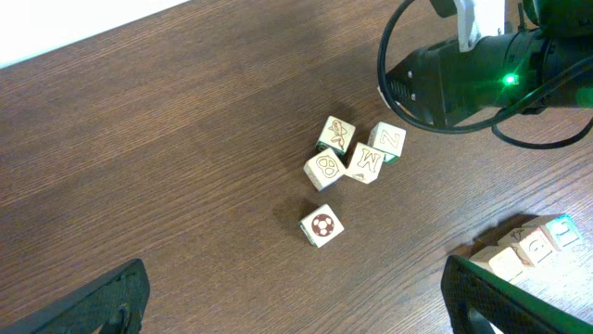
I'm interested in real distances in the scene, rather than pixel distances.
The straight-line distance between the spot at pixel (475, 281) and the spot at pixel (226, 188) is twenty-seven centimetres.
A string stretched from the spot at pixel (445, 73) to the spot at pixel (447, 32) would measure twenty centimetres.
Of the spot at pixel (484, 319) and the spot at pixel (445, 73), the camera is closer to the spot at pixel (484, 319).
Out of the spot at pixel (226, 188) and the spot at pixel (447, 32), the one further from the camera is the spot at pixel (447, 32).
